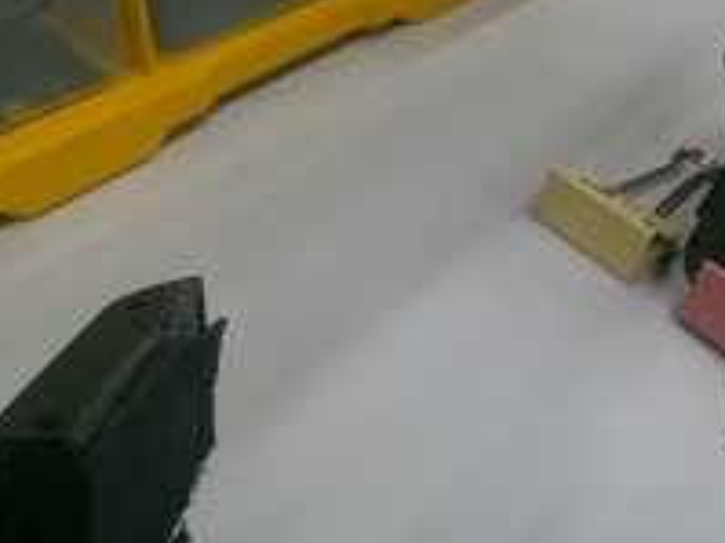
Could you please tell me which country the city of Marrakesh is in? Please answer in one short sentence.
Marrakesh is in Morocco.
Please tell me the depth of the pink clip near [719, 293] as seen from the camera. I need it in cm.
23.0 cm
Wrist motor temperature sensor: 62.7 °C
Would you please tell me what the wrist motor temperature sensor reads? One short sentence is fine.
The wrist motor temperature sensor reads 62.7 °C.
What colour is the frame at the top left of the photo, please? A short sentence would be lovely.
The frame at the top left is yellow.
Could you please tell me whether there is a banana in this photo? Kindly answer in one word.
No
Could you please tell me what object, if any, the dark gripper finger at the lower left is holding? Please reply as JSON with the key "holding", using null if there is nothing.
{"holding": null}
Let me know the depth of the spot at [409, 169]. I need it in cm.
29.3 cm
